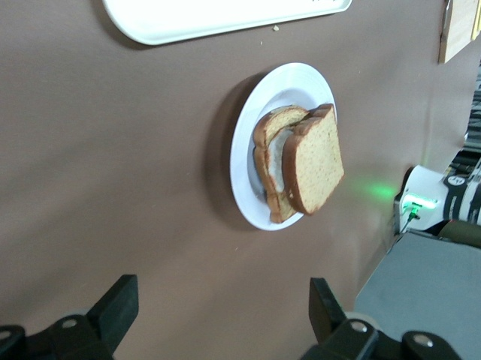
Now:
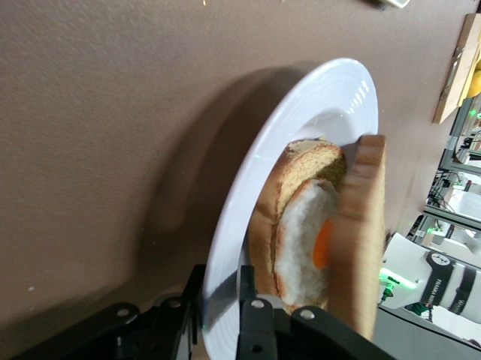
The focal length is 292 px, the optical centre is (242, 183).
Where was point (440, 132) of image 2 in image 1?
[457, 68]
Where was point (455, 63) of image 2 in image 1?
[447, 6]
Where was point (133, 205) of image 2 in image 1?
[215, 144]
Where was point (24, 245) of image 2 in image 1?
[186, 157]
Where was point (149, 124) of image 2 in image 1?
[216, 112]
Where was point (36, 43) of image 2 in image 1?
[183, 95]
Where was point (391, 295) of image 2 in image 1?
[417, 217]
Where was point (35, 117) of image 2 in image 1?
[185, 116]
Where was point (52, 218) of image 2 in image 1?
[192, 148]
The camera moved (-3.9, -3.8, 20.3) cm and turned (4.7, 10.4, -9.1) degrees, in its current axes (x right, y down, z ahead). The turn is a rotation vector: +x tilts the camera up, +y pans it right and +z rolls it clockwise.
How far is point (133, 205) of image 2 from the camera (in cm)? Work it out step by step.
Match in image 1: (215, 144)
Lens distortion: small
With the camera's turn undone = (215, 144) rotated by (-4.7, -10.4, 9.1) degrees = (166, 159)
Shift in y = 159 - 205 = -46 px
Pixels from centre = 159 - 183 = -24 px
Depth = (focal length * move down - pixels from centre * move ahead) / shift = (292 * (-3.8) - (-24) * 20.3) / (-46) = (-1109.6 - (-487.2)) / (-46) = -622.4 / (-46) = 13.5 cm
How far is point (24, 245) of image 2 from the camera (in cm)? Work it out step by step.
Match in image 1: (186, 157)
Lens distortion: small
With the camera's turn undone = (186, 157) rotated by (-4.7, -10.4, 9.1) degrees = (132, 167)
Shift in x = 132 - 24 = 108 px
Pixels from centre = 132 - 242 = -110 px
Depth = (focal length * move right - pixels from centre * move ahead) / shift = (292 * (-3.9) - (-110) * 20.3) / 108 = (-1138.8 - (-2233)) / 108 = 1094.2 / 108 = 10.1 cm
